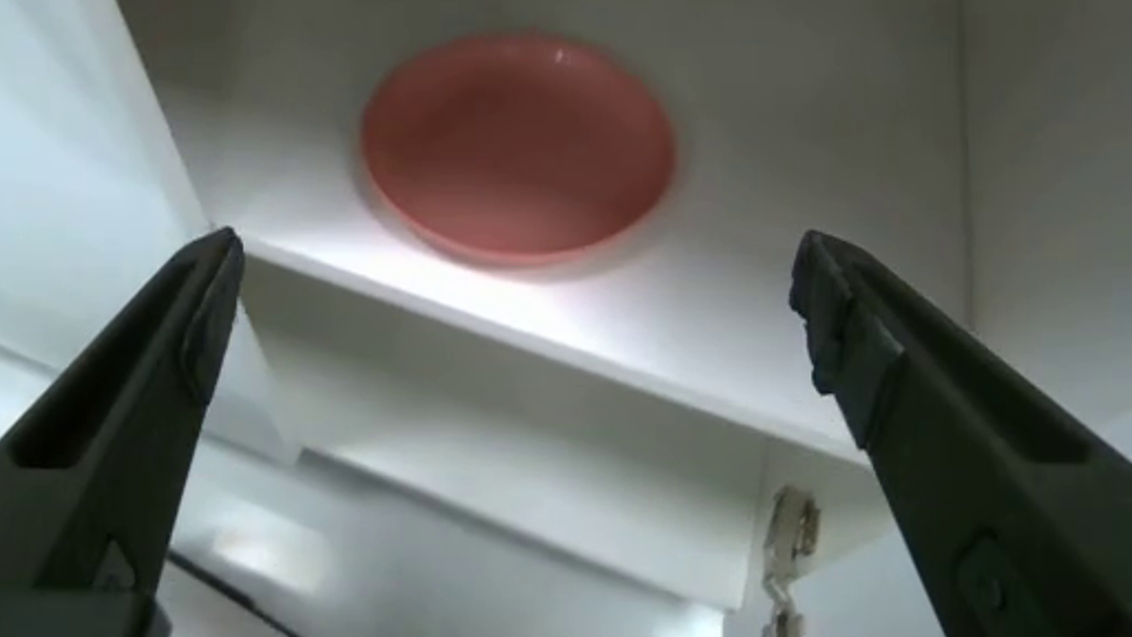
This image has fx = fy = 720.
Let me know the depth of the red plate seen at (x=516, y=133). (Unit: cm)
37.7 cm

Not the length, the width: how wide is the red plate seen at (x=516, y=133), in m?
0.156 m

